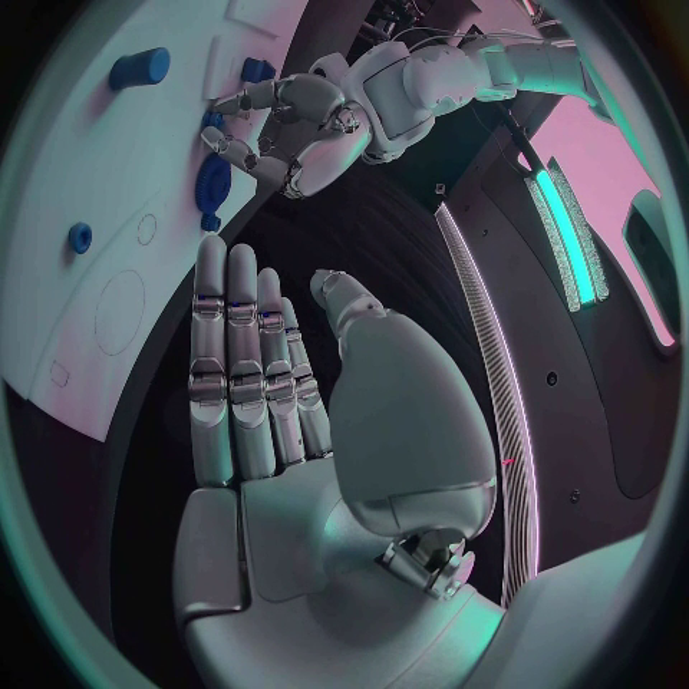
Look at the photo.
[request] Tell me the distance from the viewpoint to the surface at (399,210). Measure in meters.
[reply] 1.88 m.
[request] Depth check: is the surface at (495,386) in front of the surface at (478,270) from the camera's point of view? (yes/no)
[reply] Yes.
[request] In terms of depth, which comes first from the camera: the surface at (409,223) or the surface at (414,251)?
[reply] The surface at (414,251).
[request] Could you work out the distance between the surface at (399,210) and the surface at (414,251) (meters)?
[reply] 0.59 m.
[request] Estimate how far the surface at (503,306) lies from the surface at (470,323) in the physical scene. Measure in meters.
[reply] 0.38 m.
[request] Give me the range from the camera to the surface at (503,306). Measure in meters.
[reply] 1.50 m.
